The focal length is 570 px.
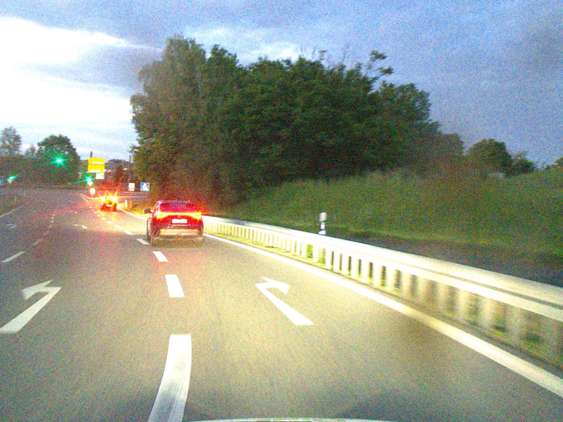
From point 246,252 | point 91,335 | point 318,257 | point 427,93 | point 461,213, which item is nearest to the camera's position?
point 91,335

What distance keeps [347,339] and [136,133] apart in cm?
6419

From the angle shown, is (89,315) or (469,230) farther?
(469,230)

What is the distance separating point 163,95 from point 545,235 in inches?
2177

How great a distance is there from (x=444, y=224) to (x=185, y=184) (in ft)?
133

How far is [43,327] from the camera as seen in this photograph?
7156 millimetres

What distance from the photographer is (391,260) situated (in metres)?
9.97

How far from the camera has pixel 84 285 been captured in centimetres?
1082

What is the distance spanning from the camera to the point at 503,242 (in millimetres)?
9713

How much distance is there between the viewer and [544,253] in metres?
8.51

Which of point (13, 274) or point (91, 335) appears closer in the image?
point (91, 335)

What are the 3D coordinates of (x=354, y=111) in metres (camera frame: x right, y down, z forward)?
(4.25, -5.51, 33.13)

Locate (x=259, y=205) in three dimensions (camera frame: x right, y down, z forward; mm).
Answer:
(-1217, -295, 31669)

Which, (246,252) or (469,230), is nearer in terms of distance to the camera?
(469,230)

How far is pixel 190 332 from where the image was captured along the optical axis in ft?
23.0

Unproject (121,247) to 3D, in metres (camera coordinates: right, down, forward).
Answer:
(-5.58, 1.23, 19.77)

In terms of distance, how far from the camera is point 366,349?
243 inches

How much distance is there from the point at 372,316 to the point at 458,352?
202cm

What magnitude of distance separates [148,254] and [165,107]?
157 ft

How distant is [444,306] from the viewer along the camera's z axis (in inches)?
328

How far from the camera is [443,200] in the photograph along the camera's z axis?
15100 millimetres

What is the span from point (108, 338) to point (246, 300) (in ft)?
10.3

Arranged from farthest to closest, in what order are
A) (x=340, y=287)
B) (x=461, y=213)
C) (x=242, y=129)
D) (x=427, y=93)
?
1. (x=427, y=93)
2. (x=242, y=129)
3. (x=461, y=213)
4. (x=340, y=287)
